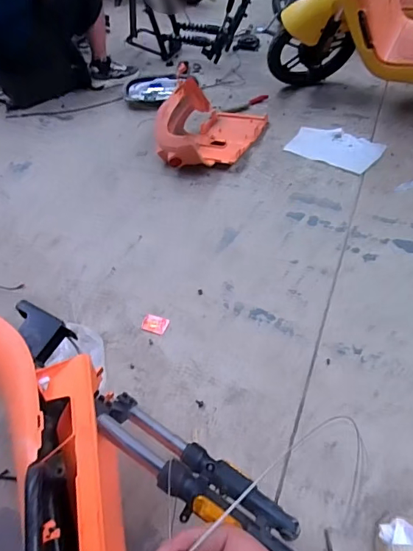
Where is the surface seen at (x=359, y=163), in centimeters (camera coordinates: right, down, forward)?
(57.3, -42.2, 160.9)

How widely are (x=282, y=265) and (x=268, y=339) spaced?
0.271 metres

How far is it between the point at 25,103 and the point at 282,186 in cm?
152.4

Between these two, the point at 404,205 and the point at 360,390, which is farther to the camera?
the point at 404,205

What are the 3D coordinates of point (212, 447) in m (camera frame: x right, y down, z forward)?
(0.012, 0.361, 0.899)

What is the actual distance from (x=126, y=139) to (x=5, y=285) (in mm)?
934

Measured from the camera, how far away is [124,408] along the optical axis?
2.490 feet

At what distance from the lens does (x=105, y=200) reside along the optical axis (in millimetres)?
1577

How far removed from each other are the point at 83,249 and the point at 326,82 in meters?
1.535

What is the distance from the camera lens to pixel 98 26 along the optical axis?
216.3 centimetres

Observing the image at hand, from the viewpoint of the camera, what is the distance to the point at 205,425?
3.057 feet

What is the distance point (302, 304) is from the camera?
1.149 metres

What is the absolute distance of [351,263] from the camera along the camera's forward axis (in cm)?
124.4

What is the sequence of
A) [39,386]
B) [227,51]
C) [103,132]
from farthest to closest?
[227,51] → [103,132] → [39,386]

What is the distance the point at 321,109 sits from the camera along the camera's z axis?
1987 millimetres

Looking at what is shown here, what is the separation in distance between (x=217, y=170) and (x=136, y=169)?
1.096 ft

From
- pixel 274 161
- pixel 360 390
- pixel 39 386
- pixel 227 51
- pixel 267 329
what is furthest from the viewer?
pixel 227 51

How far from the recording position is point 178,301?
1.189m

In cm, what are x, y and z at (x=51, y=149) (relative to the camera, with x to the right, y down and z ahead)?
(-69.1, -56.3, 191.0)

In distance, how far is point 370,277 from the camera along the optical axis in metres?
1.199

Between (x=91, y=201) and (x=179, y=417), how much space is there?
93.5 cm

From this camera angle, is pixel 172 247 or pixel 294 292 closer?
pixel 294 292
